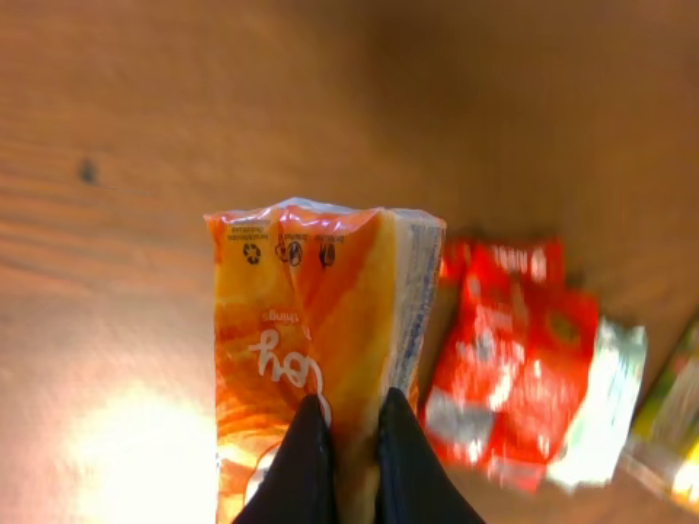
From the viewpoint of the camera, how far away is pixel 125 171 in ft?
0.976

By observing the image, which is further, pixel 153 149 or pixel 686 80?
pixel 686 80

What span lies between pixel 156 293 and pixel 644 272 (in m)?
0.372

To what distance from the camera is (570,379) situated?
31.7 cm

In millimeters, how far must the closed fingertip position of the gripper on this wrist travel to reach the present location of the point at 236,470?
27

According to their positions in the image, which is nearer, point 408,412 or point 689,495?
point 408,412

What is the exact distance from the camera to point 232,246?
3.63 inches

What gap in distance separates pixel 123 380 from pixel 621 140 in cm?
40.3

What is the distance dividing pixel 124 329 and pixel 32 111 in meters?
0.146

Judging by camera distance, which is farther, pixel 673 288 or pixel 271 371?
pixel 673 288

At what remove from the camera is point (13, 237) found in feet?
0.950

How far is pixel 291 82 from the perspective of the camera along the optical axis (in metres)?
0.311

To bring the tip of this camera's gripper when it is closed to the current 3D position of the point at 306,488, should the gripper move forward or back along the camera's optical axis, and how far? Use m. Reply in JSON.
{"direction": "back", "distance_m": 0.034}

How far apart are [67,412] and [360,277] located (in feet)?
1.013

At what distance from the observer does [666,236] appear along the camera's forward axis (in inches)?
15.00

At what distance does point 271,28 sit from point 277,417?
280mm

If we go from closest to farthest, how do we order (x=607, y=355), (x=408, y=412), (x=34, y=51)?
(x=408, y=412)
(x=34, y=51)
(x=607, y=355)

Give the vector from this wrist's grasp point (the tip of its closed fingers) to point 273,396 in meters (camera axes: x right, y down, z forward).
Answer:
(-0.015, -0.007, 0.001)

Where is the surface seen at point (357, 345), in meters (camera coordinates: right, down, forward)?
(0.001, 0.014, 0.082)

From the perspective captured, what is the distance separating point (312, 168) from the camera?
320 millimetres

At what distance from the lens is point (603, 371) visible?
34.2 cm

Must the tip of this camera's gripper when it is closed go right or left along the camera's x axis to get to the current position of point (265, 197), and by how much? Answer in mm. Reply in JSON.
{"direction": "left", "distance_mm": 55}

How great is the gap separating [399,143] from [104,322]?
0.232m

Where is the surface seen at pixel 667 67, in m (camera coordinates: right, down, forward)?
(0.246, -0.151, 0.364)

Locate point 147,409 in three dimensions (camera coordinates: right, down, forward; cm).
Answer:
(-13.7, 10.0, 31.8)

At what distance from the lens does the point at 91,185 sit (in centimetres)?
29.5

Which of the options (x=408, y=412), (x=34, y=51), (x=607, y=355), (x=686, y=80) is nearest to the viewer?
(x=408, y=412)
